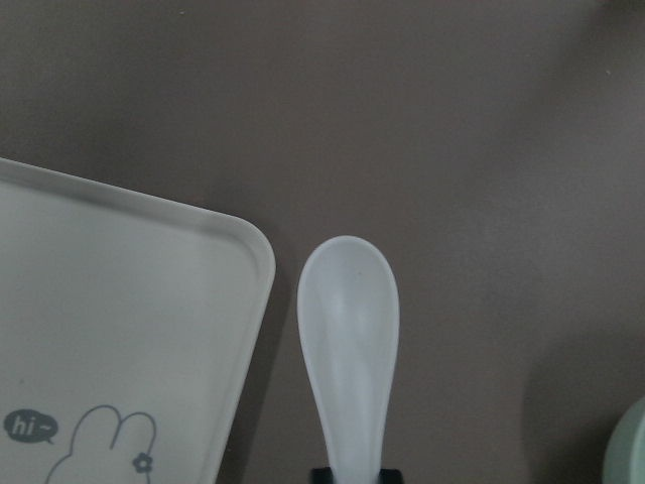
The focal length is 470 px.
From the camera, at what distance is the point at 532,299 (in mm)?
310

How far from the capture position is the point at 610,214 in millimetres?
342

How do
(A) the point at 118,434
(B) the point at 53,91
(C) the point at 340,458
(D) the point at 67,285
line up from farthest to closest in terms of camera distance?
1. (B) the point at 53,91
2. (D) the point at 67,285
3. (A) the point at 118,434
4. (C) the point at 340,458

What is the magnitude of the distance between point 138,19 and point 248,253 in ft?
0.681

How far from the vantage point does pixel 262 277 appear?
288mm

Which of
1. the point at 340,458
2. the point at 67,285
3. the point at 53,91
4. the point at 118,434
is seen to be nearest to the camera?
the point at 340,458

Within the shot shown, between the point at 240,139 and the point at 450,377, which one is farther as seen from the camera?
the point at 240,139

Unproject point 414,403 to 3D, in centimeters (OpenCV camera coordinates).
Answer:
(5.4, 9.4, 27.7)

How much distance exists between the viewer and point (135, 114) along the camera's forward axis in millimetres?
324

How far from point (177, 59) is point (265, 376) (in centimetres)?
23.6

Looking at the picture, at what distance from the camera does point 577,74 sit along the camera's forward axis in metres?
0.389

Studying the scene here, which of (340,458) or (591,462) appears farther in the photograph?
(591,462)

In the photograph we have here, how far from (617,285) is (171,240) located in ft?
0.984

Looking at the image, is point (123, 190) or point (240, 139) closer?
point (123, 190)

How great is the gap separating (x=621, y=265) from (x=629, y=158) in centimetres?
9.3

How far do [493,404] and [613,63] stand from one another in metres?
0.313

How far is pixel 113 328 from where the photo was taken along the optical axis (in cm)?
27.0

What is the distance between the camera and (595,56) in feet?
1.307

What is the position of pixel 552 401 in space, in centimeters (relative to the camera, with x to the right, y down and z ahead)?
(14.1, 9.6, 28.7)

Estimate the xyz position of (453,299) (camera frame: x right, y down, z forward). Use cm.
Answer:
(8.4, 3.6, 30.3)

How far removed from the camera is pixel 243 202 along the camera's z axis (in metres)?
0.310

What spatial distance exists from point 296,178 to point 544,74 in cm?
23.0

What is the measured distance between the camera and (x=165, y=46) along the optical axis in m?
0.348
